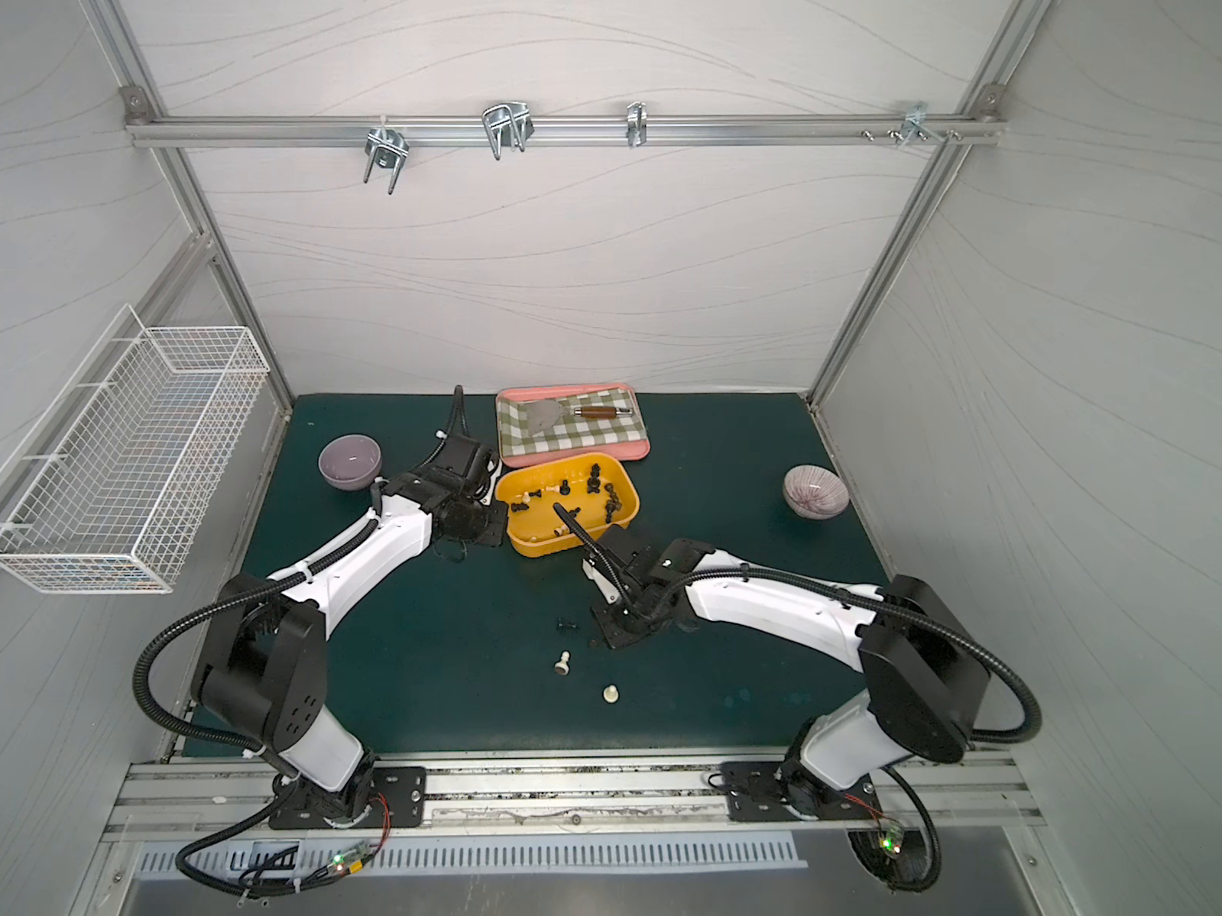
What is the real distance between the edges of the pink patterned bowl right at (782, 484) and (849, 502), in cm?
11.5
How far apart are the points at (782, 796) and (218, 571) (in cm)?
96.1
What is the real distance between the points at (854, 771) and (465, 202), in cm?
94.2
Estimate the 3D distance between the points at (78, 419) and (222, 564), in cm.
44.7
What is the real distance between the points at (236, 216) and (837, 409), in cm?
124.0
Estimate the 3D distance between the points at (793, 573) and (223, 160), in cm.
98.9
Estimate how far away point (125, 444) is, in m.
0.732
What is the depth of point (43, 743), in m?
0.645
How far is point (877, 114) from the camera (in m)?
0.828
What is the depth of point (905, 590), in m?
0.478
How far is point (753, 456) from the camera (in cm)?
115.1
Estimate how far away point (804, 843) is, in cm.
72.6
